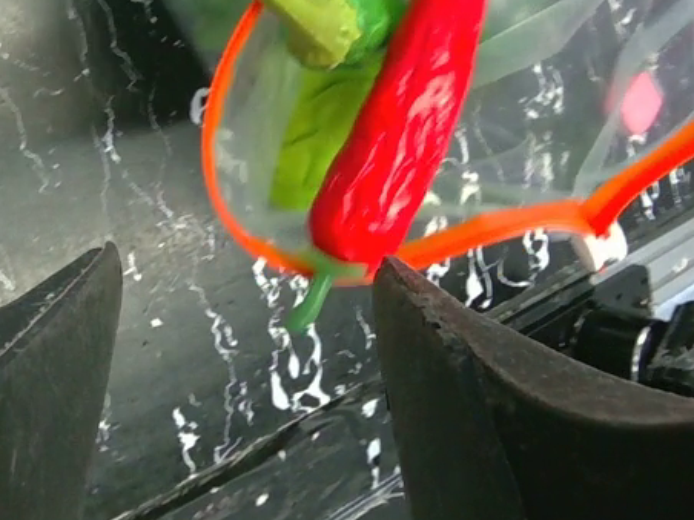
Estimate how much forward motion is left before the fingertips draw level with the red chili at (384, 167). 1.3 inches along the approach axis.
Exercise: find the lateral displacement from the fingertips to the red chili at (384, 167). That's 1.4 inches right.
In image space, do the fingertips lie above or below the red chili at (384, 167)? In the picture, the fingertips are below the red chili at (384, 167).
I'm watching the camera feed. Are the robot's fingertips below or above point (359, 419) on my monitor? The robot's fingertips appear above point (359, 419) in the photo.
